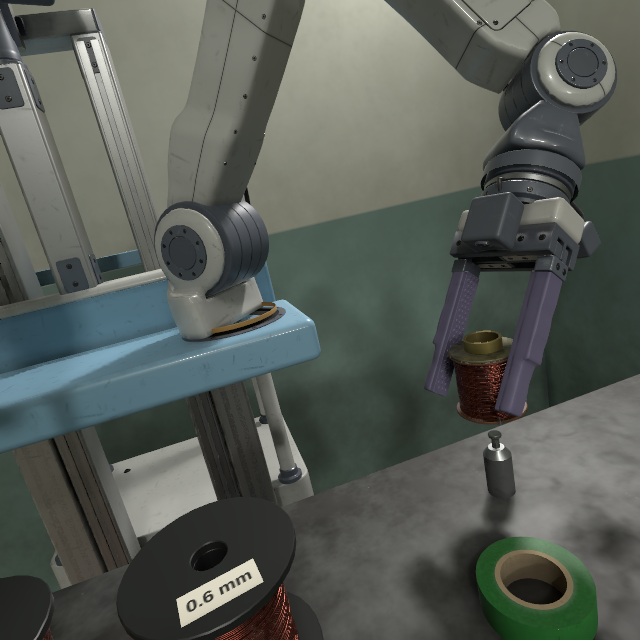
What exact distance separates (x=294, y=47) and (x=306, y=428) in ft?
4.118

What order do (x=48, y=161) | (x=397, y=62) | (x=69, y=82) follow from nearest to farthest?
(x=48, y=161) → (x=69, y=82) → (x=397, y=62)

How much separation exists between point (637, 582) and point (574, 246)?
211 millimetres

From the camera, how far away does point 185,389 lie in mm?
460

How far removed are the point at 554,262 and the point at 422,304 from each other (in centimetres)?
133.6

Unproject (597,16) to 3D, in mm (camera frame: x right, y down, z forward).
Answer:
(787, -861, 1223)

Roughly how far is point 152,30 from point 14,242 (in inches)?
36.27

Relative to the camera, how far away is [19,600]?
23.3 centimetres

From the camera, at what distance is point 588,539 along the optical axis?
0.943 ft

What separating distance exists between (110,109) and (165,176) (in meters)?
0.727

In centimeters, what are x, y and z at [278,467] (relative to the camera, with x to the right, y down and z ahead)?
(-9.3, 32.9, 96.2)

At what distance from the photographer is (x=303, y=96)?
135.4cm

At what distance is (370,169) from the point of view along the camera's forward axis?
1455mm

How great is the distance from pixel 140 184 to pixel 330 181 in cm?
89.5

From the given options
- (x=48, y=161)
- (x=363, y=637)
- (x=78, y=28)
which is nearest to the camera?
(x=363, y=637)

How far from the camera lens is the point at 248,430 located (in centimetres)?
73.8

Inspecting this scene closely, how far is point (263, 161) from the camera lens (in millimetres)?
1359

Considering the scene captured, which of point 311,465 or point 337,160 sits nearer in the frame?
point 337,160

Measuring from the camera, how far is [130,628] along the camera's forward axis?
20.1cm

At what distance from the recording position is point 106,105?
0.596 m

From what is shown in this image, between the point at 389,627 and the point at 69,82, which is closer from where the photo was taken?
the point at 389,627

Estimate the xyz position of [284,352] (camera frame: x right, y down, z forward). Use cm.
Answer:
(-4.0, 3.6, 48.2)

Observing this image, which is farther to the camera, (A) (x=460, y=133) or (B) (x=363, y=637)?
(A) (x=460, y=133)
